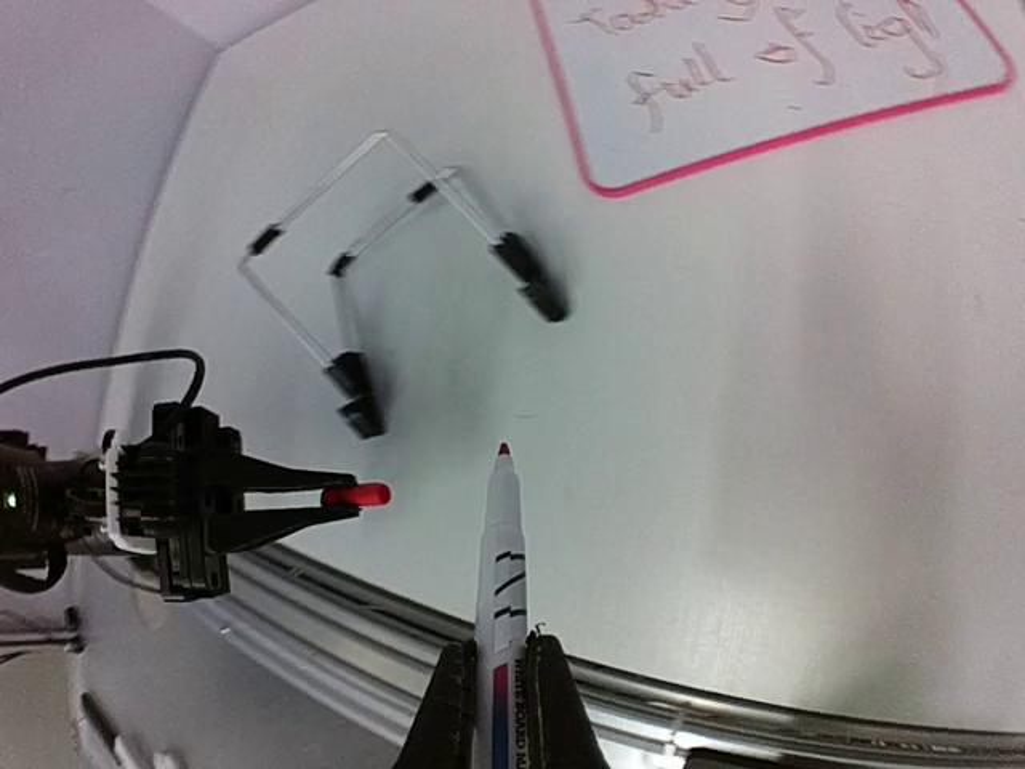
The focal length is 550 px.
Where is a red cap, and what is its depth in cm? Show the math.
Position in the image: (372, 495)
Edges: (322, 495), (391, 495)
Size in pixels = 391 - 322 = 69 px
Physical size ≈ 3.5 cm
Distance from the camera = focal length · physical size / size in pixels = 550 · 3.5 / 69 = 27.9 cm
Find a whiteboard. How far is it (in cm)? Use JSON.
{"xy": [678, 88], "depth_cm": 35.0}
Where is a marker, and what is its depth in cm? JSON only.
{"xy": [500, 748], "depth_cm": 7.1}
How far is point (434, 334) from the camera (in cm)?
41.4
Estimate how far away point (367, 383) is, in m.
0.42
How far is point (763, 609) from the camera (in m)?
0.27
